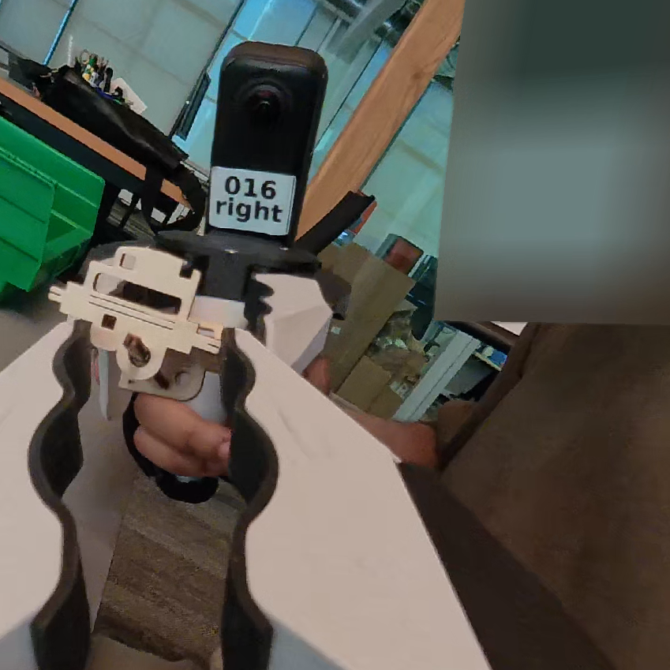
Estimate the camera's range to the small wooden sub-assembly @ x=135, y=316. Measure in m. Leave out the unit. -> 0.131
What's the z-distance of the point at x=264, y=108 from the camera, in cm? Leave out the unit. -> 28.2
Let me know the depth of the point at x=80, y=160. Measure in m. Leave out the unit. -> 1.590
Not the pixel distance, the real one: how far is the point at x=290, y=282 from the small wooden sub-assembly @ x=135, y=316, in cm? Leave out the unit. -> 11.8
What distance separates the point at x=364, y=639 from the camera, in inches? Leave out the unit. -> 2.7
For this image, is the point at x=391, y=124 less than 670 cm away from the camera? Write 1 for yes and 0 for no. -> 1
